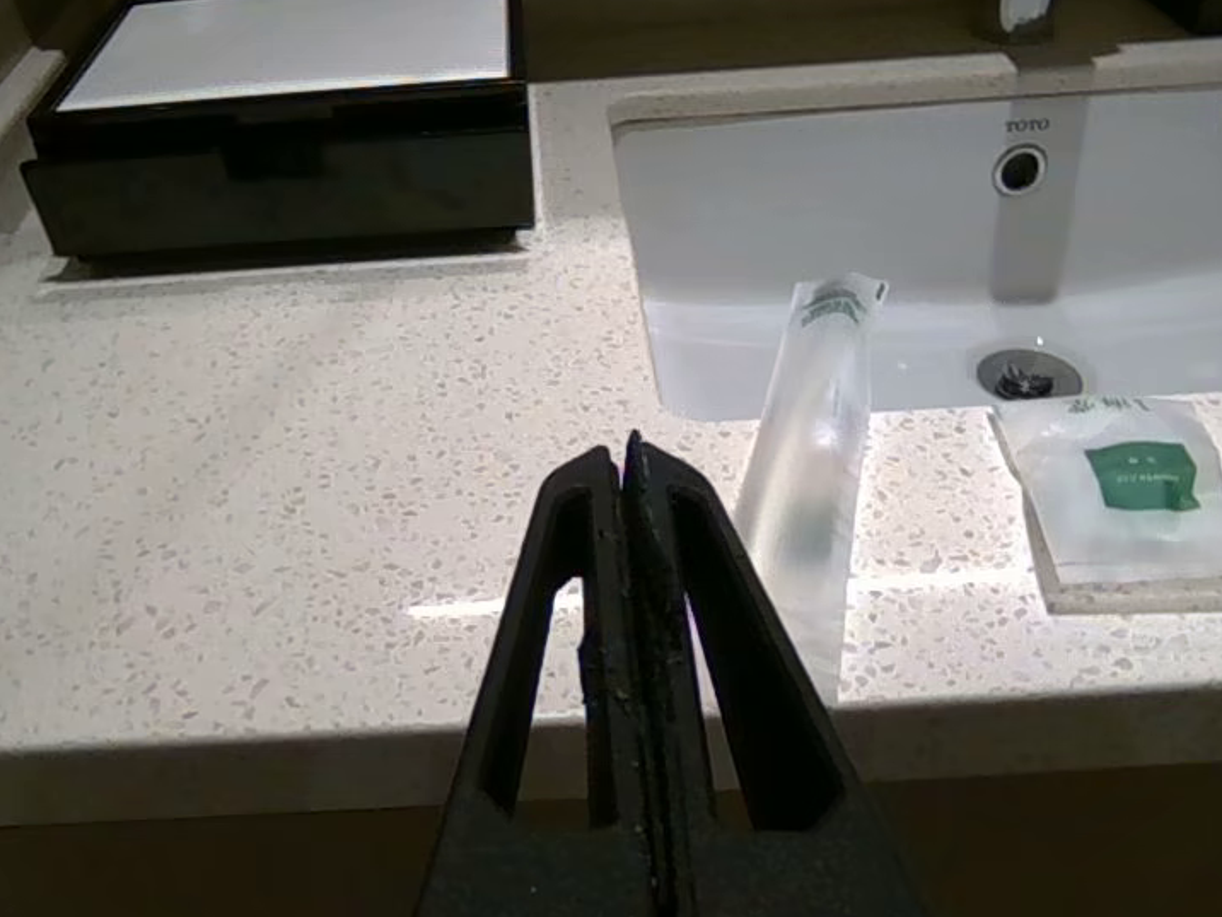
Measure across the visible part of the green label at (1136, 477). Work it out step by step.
Real span ≈ 2.8 cm
Endpoints: (1096, 477), (1195, 477)
Span in the image = 1195 - 1096 = 99 px
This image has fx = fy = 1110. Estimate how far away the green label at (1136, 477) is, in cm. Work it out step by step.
Distance = focal length · real span / span in the image = 1110 · 2.8 / 99 = 31.4 cm
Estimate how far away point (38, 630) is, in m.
0.343
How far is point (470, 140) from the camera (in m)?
0.459
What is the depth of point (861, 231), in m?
0.667
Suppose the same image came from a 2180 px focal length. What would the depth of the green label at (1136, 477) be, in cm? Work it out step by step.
Distance = focal length · real span / span in the image = 2180 · 2.8 / 99 = 61.7 cm
